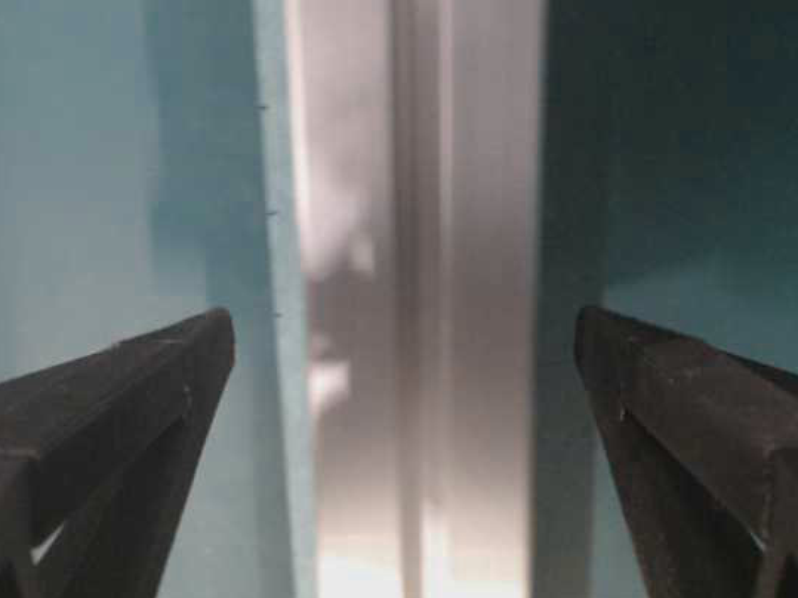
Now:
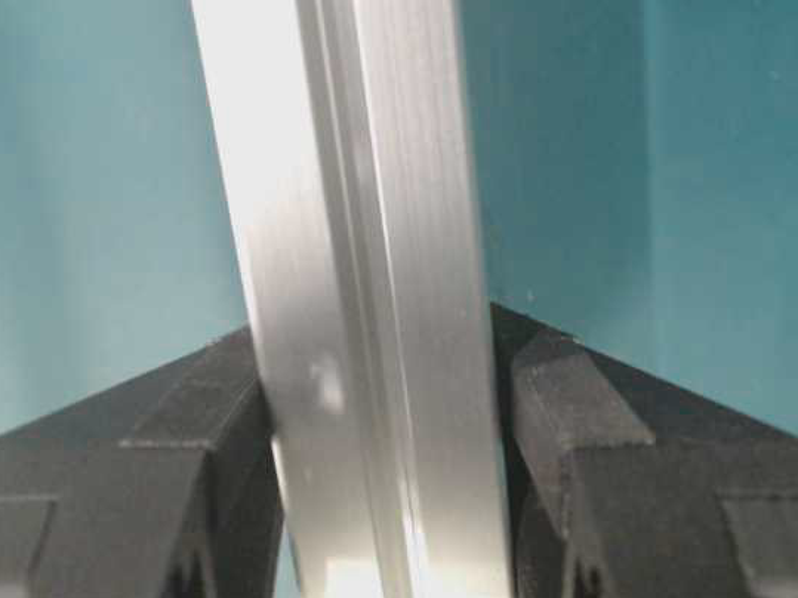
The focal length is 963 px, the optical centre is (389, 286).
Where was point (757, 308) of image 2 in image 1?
out of view
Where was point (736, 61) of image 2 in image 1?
out of view
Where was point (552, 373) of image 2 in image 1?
on the gripper
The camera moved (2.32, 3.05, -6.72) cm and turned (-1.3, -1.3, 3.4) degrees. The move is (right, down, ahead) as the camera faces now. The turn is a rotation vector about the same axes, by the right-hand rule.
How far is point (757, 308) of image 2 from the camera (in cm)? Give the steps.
In image 1: out of view, so can't triangulate
Depth ~ 26.2 cm
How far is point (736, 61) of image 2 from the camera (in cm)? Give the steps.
In image 1: out of view, so can't triangulate
Depth ~ 23.9 cm
